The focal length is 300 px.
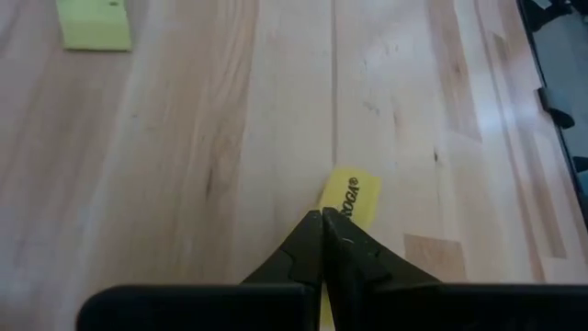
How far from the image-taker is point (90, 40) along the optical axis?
99 mm

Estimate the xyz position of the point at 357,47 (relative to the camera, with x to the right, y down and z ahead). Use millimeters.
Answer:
(36, -71, 175)

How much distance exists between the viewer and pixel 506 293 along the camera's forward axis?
0.04 metres

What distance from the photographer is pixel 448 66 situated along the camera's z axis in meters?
0.22

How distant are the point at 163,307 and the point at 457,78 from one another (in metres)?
0.25

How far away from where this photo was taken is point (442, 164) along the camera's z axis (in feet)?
0.60

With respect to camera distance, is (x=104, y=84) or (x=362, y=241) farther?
(x=104, y=84)

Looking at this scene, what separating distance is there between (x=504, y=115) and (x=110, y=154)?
0.934ft

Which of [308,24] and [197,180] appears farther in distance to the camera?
[308,24]

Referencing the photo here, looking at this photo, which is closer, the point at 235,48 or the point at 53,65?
the point at 53,65

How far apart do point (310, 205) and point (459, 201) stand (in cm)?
10.9

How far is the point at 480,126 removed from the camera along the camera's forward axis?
8.74 inches

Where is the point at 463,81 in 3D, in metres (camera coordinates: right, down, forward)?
(0.130, -0.068, 0.229)

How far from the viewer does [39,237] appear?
0.264ft

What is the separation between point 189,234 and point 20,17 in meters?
0.09

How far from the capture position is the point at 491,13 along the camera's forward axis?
30.1 centimetres

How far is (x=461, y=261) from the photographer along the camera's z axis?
6.53 inches

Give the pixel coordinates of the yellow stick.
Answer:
[342,207]
